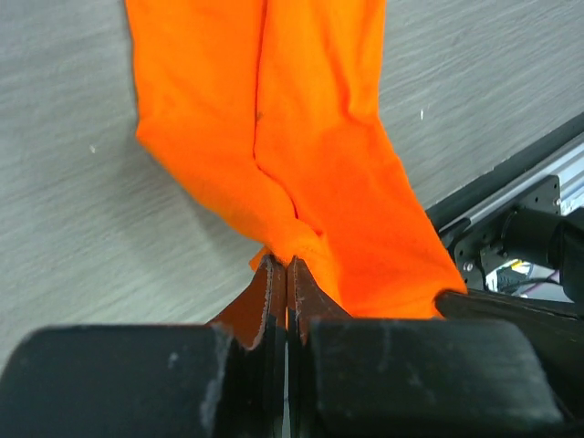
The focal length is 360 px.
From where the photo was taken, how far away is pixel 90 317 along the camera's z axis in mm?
250

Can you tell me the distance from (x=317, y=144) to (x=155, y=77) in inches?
5.01

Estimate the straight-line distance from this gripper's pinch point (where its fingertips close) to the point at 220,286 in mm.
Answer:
154

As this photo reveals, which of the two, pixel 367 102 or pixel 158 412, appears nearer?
pixel 158 412

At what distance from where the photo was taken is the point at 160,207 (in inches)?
10.03

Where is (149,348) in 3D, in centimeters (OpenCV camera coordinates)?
(-1.3, 1.2, 3.3)

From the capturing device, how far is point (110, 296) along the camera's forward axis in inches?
9.94

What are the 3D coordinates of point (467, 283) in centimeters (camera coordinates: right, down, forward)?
(20.6, 7.3, 41.9)

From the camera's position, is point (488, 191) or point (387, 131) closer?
point (387, 131)

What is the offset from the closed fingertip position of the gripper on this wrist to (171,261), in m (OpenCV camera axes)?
(-0.087, 0.012, 0.117)

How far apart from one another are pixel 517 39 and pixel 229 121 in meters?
0.34

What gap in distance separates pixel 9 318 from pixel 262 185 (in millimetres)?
186

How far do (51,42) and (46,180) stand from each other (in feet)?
0.27

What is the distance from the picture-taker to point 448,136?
14.45 inches

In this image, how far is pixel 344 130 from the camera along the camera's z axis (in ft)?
0.97

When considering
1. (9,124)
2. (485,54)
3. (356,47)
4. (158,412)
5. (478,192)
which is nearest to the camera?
(158,412)

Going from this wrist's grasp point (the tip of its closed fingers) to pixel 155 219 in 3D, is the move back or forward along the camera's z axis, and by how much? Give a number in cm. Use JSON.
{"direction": "forward", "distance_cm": 10.5}

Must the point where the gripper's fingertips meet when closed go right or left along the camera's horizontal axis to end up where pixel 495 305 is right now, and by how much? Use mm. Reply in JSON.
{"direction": "right", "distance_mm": 113}

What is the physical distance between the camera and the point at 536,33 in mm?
393

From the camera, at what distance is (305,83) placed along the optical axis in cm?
27.1

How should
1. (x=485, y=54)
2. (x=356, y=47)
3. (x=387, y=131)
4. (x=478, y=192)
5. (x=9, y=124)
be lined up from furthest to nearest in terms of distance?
(x=478, y=192), (x=485, y=54), (x=387, y=131), (x=356, y=47), (x=9, y=124)

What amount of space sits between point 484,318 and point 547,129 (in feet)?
1.21

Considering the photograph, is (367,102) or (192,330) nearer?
(192,330)

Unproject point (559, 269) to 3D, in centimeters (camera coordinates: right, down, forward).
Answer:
(28.0, 5.1, 37.2)

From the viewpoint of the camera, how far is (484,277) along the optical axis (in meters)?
0.43

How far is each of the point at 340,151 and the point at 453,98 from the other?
15.5cm

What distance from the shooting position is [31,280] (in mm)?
228
